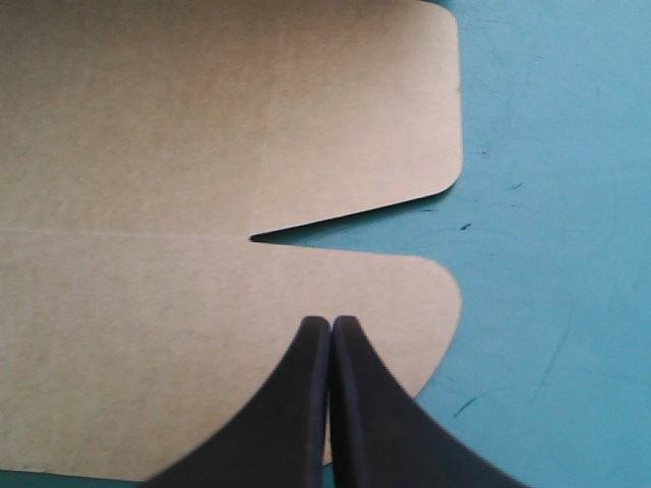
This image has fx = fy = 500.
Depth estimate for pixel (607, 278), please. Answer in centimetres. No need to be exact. 22 cm
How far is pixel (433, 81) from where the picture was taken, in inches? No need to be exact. 10 in
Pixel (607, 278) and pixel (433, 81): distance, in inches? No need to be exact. 5 in
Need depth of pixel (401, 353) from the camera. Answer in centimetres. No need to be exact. 21 cm
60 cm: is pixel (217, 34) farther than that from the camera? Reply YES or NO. NO
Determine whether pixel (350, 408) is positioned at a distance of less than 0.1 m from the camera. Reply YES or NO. YES
